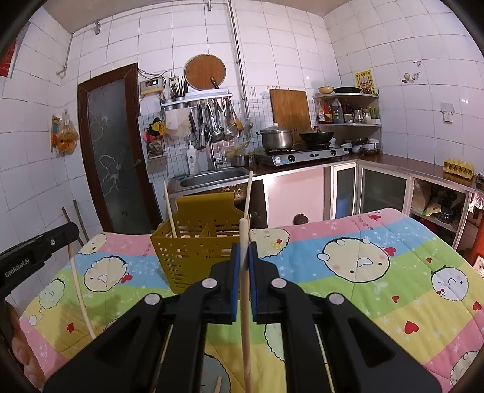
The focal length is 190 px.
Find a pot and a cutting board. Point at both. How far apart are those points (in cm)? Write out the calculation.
Pot: at (276, 138), depth ≈ 130.6 cm
Cutting board: at (289, 104), depth ≈ 164.2 cm
Offset in the image plane ≈ 54.1 cm
Depth offset = 164.2 - 130.6 = 33.6 cm
Distance = √(offset in the image plane² + depth offset²) = √(54.1² + 33.6²) = 63.7 cm
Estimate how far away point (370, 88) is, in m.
1.407
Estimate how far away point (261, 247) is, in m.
0.414
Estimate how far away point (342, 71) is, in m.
1.675
